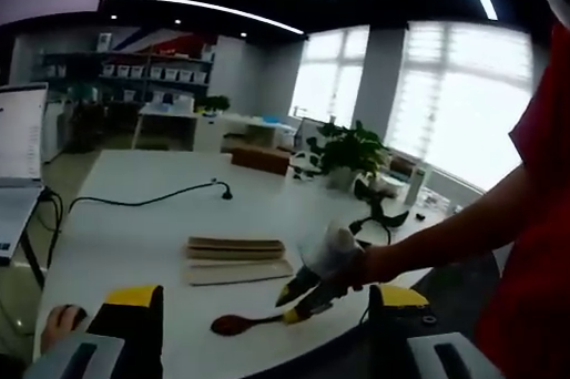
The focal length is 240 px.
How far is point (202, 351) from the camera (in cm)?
28.0
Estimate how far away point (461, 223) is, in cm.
26.0
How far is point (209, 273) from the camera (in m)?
0.46
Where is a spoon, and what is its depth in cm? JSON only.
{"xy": [228, 325], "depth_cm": 33.7}
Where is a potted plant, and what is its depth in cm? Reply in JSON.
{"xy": [354, 151], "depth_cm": 115.6}
